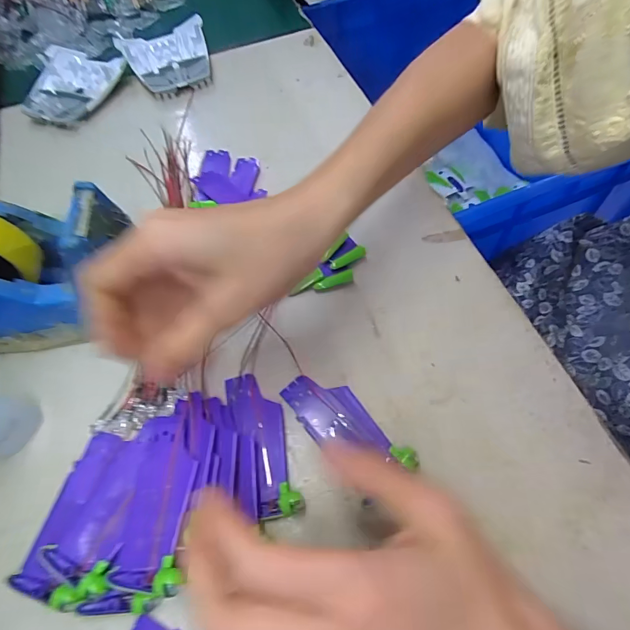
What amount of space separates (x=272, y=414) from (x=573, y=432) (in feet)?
0.62

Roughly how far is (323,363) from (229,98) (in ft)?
1.05

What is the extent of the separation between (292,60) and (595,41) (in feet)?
1.04

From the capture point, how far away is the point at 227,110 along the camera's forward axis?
1.336 feet

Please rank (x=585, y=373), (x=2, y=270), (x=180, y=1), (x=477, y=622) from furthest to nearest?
1. (x=180, y=1)
2. (x=585, y=373)
3. (x=2, y=270)
4. (x=477, y=622)

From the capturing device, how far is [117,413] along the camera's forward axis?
25.9 cm

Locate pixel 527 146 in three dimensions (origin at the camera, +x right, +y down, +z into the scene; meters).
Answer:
(0.144, -0.115, 0.264)

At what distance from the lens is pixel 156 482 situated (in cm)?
22.3

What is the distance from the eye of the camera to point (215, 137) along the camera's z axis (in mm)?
387

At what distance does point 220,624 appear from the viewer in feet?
0.47

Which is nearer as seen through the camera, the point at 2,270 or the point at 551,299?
the point at 2,270

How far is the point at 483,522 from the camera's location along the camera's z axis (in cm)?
22.4

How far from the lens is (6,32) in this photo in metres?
0.47

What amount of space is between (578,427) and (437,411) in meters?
0.08

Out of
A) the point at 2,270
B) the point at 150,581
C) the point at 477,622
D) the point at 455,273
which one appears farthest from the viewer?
the point at 455,273

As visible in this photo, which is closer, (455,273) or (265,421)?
(265,421)

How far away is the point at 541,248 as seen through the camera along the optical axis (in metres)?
0.39

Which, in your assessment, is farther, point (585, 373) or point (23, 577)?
point (585, 373)

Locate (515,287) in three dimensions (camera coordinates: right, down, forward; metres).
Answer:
(0.199, -0.028, 0.388)

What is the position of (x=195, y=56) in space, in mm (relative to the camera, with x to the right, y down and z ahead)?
(-140, -302, 440)

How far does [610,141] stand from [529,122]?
0.05 metres

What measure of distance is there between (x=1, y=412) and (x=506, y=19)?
389 mm

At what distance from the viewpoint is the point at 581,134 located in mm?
230
